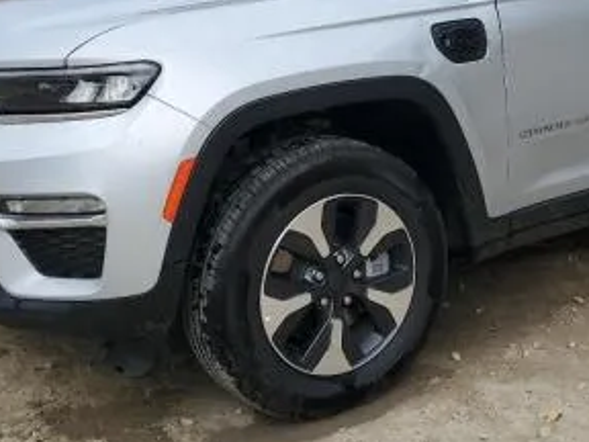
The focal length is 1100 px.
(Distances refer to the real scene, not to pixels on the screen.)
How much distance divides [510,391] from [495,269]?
112 centimetres

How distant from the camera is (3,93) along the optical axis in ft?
10.2

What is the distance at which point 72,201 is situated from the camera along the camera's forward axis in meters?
3.01

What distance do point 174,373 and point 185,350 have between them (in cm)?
15

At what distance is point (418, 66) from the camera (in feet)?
10.7

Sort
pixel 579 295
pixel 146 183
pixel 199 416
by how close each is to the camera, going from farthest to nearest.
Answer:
pixel 579 295, pixel 199 416, pixel 146 183

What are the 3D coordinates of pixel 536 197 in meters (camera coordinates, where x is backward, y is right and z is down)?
(-3.63, 0.81, -0.08)

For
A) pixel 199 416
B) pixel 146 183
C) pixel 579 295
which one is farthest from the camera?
pixel 579 295

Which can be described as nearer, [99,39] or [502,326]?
[99,39]

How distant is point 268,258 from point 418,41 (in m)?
0.78

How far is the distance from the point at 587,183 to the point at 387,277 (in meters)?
0.86

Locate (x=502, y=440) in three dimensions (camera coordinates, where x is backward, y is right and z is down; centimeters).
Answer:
(-319, 60, 63)

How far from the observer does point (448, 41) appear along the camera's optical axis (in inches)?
131

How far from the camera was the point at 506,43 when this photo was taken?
3409mm

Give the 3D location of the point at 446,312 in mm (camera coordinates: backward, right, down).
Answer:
(-4133, 569, 341)

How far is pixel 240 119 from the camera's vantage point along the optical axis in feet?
9.99

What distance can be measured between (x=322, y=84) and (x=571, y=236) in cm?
206

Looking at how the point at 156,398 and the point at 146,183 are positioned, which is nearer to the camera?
the point at 146,183

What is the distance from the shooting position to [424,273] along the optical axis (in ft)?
11.2

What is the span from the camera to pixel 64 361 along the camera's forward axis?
3989 millimetres

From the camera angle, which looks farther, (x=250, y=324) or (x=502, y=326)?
(x=502, y=326)

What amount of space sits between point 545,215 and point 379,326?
71 centimetres

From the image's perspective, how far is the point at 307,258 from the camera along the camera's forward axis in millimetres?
3244
